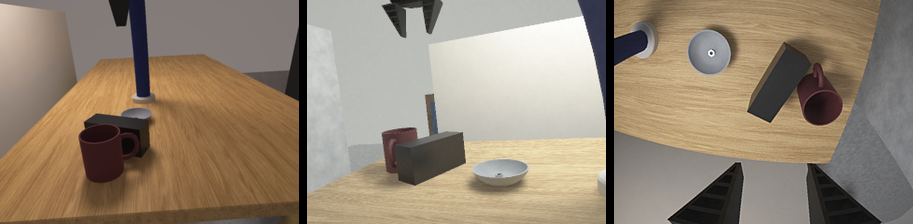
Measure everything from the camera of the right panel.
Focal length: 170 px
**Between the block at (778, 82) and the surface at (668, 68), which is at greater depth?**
the surface at (668, 68)

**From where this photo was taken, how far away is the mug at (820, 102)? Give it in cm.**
38.5 cm

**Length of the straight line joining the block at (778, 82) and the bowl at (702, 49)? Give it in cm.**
18.1 cm

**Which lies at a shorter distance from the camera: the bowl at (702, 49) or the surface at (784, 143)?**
the bowl at (702, 49)

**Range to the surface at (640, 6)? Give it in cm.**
28.5 cm

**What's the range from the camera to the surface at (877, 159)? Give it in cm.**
187.6 cm

